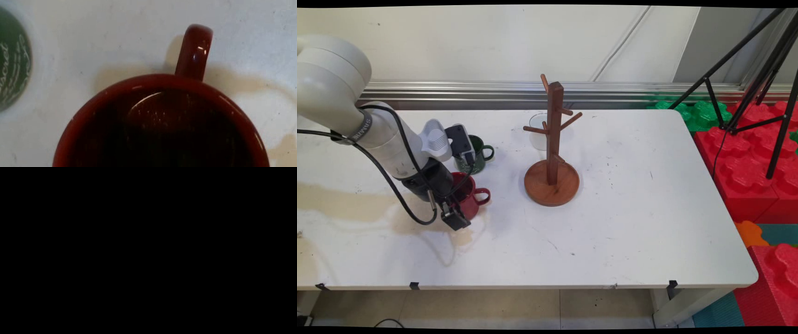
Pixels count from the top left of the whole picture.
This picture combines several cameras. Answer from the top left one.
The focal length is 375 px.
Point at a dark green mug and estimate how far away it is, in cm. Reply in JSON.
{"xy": [3, 65], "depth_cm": 20.9}
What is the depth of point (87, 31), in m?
0.25
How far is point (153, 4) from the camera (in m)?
0.25
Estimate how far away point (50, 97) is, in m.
0.25
